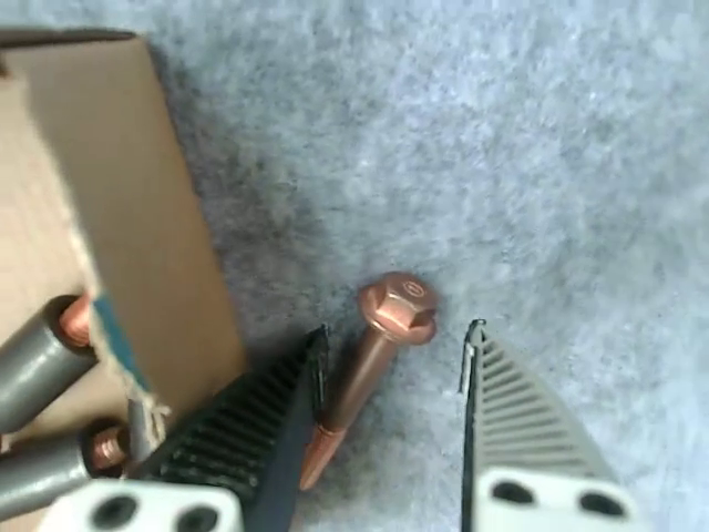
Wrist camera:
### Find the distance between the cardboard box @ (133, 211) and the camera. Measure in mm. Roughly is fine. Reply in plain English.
Roughly 86 mm.

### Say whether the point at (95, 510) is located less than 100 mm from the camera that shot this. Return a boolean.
True

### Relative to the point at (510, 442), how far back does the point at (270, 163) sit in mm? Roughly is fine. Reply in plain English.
Roughly 22 mm.

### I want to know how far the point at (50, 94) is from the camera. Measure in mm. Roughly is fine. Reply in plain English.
It's 69 mm away.

